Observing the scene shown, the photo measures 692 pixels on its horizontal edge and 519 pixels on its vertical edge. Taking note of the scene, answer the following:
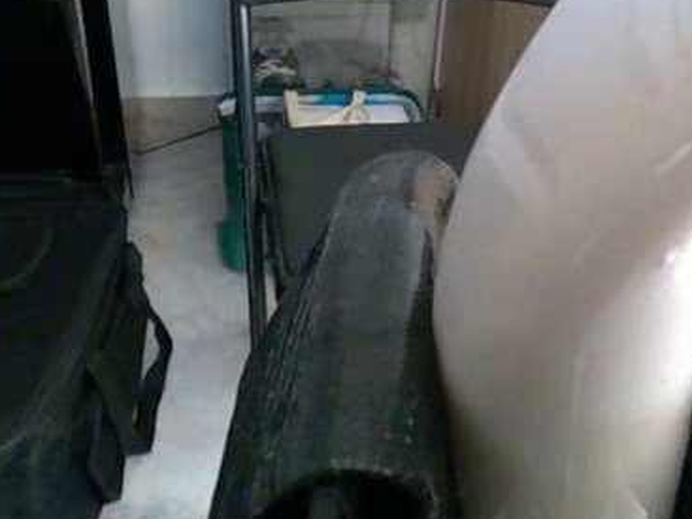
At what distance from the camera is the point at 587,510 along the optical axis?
61 mm

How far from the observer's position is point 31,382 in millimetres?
858

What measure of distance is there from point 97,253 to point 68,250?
0.038m

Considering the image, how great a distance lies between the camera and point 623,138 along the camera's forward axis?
0.058 metres

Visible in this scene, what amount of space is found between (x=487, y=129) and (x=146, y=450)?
3.443 ft

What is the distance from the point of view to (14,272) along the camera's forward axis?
99.6 centimetres

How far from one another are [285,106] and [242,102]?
0.497 metres

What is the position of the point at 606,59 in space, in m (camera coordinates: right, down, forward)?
(0.021, -0.016, 0.059)

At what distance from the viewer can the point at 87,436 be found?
3.009ft

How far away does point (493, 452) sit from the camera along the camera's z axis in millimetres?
61

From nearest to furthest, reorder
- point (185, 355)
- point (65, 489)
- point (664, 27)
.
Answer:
1. point (664, 27)
2. point (65, 489)
3. point (185, 355)

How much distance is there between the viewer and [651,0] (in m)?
0.056

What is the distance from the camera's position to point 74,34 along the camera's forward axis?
1.067m

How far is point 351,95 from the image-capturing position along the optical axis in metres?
1.372

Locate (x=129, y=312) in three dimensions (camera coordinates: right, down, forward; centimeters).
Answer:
(-27.7, 6.5, 104.4)

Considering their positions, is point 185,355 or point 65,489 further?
point 185,355

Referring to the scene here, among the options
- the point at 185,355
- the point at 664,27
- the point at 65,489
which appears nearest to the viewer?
the point at 664,27

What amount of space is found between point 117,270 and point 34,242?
0.373 feet

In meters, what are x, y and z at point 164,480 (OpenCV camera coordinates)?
(-0.222, 0.274, 1.025)

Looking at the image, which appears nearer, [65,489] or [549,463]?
[549,463]
